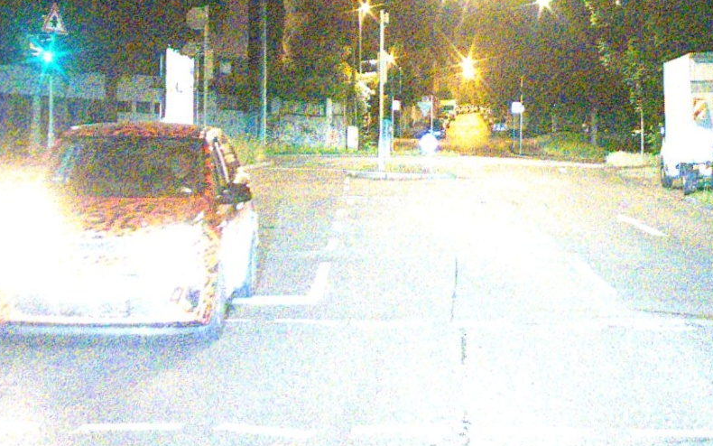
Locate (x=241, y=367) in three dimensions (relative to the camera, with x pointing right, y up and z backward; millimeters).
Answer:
(-711, -865, -9383)

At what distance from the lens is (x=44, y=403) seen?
8.25 metres

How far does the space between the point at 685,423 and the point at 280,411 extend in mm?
2151

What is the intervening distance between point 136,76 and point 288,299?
43.4 metres

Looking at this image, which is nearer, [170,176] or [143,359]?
[143,359]

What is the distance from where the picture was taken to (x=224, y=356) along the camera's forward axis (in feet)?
32.2

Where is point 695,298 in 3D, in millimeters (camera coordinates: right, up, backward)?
(3088, -665, -13135)

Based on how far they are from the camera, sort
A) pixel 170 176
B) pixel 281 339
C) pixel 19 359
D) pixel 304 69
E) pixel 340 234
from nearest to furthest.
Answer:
pixel 19 359 < pixel 281 339 < pixel 170 176 < pixel 340 234 < pixel 304 69

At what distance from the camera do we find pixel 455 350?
10023 mm

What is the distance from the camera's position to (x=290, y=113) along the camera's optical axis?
71.3 metres

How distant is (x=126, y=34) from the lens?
49.1m

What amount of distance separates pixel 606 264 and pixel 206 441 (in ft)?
31.5

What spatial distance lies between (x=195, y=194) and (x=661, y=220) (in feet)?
47.7

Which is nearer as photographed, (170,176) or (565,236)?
(170,176)

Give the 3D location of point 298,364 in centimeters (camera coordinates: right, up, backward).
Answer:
(-36, -86, -949)

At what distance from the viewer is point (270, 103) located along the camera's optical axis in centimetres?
7010

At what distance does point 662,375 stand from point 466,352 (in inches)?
58.0

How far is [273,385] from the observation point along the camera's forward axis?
8666mm

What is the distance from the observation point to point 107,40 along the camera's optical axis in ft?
168

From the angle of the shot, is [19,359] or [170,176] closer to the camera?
[19,359]

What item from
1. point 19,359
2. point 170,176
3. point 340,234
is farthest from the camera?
point 340,234

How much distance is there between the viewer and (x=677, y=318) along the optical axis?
458 inches

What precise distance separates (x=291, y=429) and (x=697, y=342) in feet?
13.1
